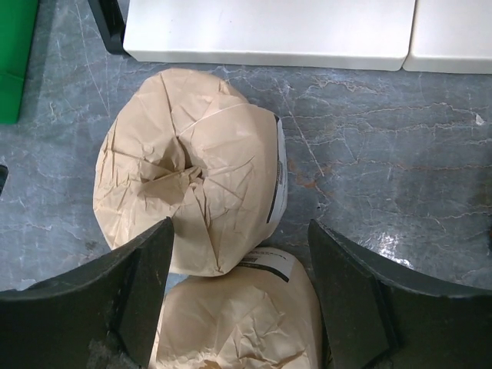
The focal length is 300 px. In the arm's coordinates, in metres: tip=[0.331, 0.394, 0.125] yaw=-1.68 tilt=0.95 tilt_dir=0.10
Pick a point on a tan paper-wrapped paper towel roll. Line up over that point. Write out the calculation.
Tan paper-wrapped paper towel roll: at (192, 154)
Spot straight below the gripper: (240, 227)
Error right in the image ≈ -0.025 m
Error up in the image ≈ 0.037 m
Image right, in the arm's axes = (cos(yaw), sin(yaw)) = (cos(-1.68), sin(-1.68)) = (-0.109, -0.994)
Image up, in the arm's axes = (-sin(yaw), cos(yaw)) = (0.994, -0.109)
Move = error right × image right + error up × image up = -0.025 × (-0.109, -0.994) + 0.037 × (0.994, -0.109) = (0.040, 0.021) m
New position = tip + move = (0.331, 0.394) + (0.040, 0.021) = (0.371, 0.415) m
Distance to move = √(0.040² + 0.021²) = 0.045 m
Lined up to begin with (within 0.02 m)? 0.045 ≥ 0.02, so no
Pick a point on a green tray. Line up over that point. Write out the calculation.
Green tray: at (18, 13)
Spot straight below the gripper: (240, 227)
Error right in the image ≈ -0.256 m
Error up in the image ≈ 0.204 m
Image right, in the arm's axes = (cos(yaw), sin(yaw)) = (cos(-1.68), sin(-1.68)) = (-0.109, -0.994)
Image up, in the arm's axes = (-sin(yaw), cos(yaw)) = (0.994, -0.109)
Move = error right × image right + error up × image up = -0.256 × (-0.109, -0.994) + 0.204 × (0.994, -0.109) = (0.231, 0.232) m
New position = tip + move = (0.331, 0.394) + (0.231, 0.232) = (0.562, 0.626) m
Distance to move = √(0.231² + 0.232²) = 0.327 m
Lined up to begin with (within 0.02 m)? 0.327 ≥ 0.02, so no
